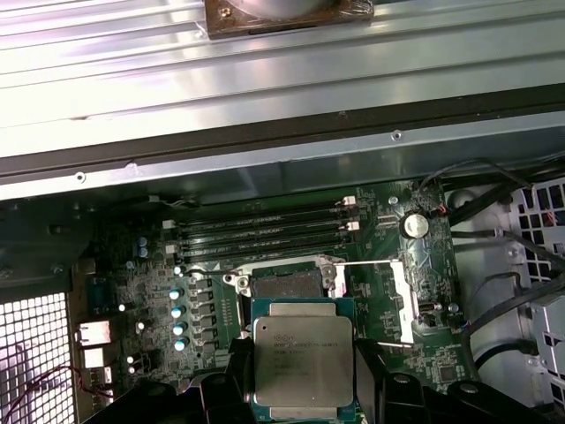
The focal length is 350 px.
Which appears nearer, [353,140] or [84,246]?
[353,140]

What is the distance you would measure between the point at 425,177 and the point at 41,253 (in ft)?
0.931

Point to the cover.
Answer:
(402, 296)

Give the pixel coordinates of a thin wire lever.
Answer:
(360,262)

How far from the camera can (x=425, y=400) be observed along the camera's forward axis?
3.82 inches

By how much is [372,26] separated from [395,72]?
5.0 centimetres

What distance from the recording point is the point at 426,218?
0.294 metres

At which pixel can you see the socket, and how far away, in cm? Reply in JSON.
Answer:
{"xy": [287, 284], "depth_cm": 28.8}

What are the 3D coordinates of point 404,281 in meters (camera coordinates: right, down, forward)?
(0.084, 0.045, 0.241)

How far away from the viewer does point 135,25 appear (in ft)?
1.086

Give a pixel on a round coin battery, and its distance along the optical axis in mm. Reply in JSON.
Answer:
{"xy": [414, 225], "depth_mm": 289}

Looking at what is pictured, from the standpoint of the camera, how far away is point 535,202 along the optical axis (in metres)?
0.276

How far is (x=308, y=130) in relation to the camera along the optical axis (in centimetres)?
14.9

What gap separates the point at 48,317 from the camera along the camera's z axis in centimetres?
23.7

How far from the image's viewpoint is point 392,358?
0.284 meters

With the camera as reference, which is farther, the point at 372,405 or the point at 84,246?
the point at 84,246

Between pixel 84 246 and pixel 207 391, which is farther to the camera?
pixel 84 246

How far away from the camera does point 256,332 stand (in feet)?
0.490

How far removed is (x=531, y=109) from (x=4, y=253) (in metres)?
0.261

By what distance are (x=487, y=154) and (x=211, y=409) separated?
9.21 inches

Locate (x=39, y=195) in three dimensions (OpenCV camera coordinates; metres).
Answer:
(-0.109, -0.009, 0.154)
